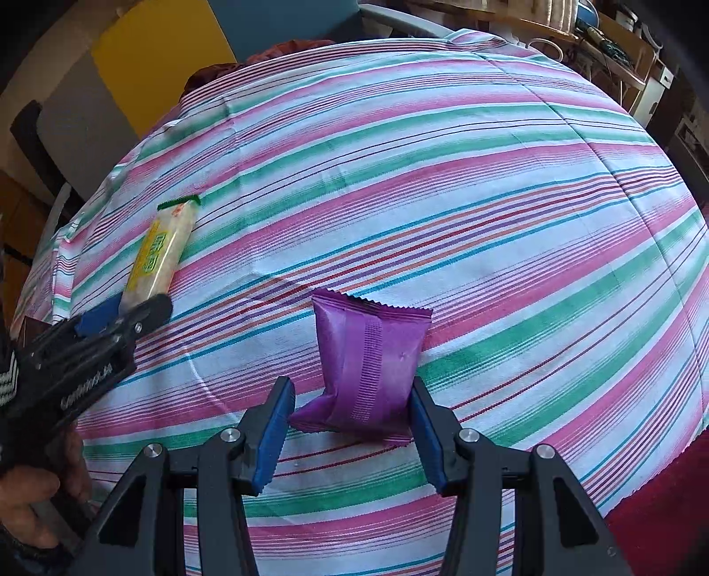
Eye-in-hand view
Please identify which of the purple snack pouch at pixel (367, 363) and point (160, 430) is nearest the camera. The purple snack pouch at pixel (367, 363).
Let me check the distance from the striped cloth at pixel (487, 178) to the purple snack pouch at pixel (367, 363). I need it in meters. 0.149 m.
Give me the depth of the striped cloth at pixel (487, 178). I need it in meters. 0.153 m.
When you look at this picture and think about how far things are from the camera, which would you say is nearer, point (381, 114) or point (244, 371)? Point (244, 371).
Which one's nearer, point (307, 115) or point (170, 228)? Point (170, 228).
